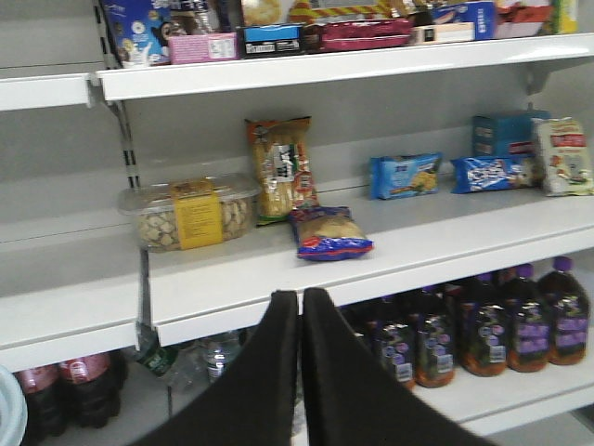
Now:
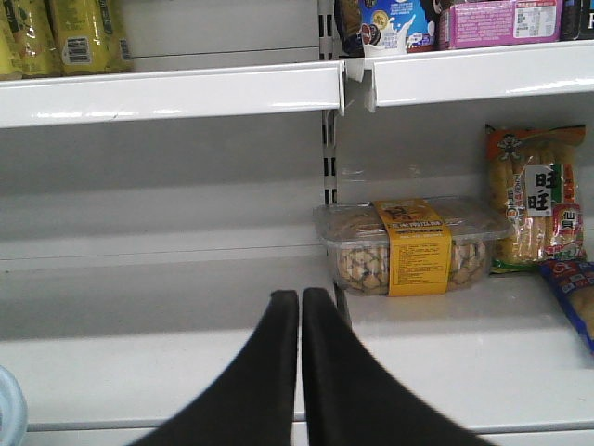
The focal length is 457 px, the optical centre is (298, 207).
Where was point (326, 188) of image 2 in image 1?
[129, 175]
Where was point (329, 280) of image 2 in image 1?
[138, 246]
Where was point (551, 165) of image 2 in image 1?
[289, 145]
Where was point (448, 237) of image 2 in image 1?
[216, 198]
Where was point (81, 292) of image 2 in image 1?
out of view
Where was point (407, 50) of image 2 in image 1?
[150, 65]
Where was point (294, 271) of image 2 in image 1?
[108, 246]
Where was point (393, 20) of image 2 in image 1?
[136, 45]
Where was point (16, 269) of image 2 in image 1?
out of view
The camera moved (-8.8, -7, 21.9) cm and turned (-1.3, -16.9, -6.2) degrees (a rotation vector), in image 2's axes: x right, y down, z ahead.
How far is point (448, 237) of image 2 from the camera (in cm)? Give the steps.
Match in image 1: (216, 198)
Lens distortion: small
With the camera's turn undone = (216, 198) rotated by (1.3, 16.9, 6.2) degrees = (354, 186)
Disparity in x = 354 - 448 = -94 px
Pixels from centre = 354 - 298 = 56 px
Depth = (focal length · move right - pixels from centre · move ahead) / disparity = (457 · (-8.8) - 56 · 21.9) / (-94) = (-4021.6 - 1226.4) / (-94) = -5248 / (-94) = 55.8 cm
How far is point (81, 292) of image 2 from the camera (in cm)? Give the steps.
Match in image 1: out of view, so can't triangulate
Depth ≈ 67.4 cm
